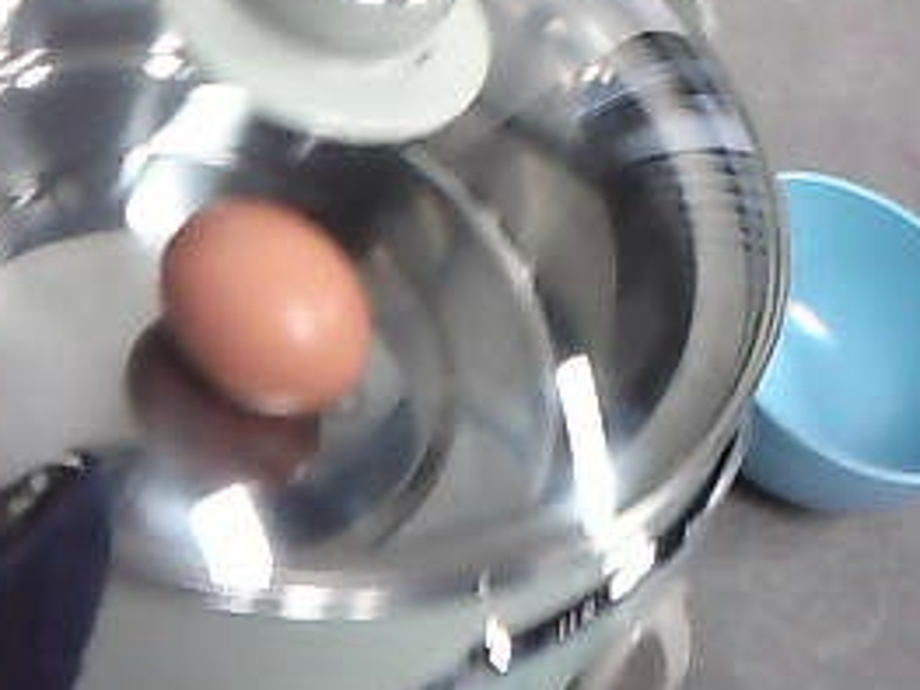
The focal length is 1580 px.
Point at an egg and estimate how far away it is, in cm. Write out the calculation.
Location: (267, 313)
Edge pixels: (185, 224), (351, 390)
Span in the image = √((351 - 185)² + (390 - 224)²) = 235 px
True span ≈ 6.0 cm
Depth = focal length · true span / span in the image = 1580 · 6.0 / 235 = 40.3 cm
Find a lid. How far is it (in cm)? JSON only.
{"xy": [29, 5], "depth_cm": 39.5}
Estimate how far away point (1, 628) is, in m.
0.11
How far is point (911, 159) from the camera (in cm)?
66.3
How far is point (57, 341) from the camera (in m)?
0.41
